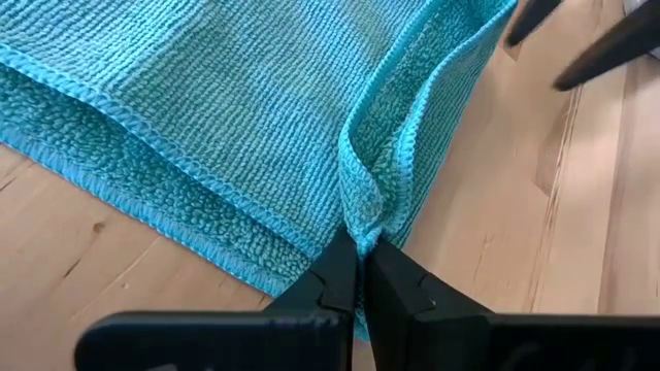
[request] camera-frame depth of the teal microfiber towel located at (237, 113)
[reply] 10.3 centimetres
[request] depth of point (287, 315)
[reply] 3.5 centimetres
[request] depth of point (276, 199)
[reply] 10.1 centimetres
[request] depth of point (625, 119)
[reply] 21.3 centimetres
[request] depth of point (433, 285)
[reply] 6.8 centimetres
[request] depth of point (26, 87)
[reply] 8.3 centimetres
